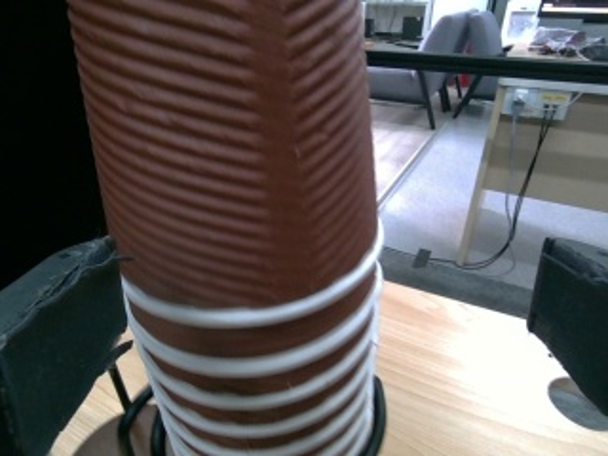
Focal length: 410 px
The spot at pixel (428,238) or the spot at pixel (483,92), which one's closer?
The spot at pixel (428,238).
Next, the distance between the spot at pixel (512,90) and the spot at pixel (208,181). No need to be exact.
1.4 meters.
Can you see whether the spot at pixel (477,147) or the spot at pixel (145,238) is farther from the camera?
The spot at pixel (477,147).
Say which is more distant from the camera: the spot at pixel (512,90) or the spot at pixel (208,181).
The spot at pixel (512,90).
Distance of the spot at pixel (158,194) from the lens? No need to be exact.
0.1 meters.
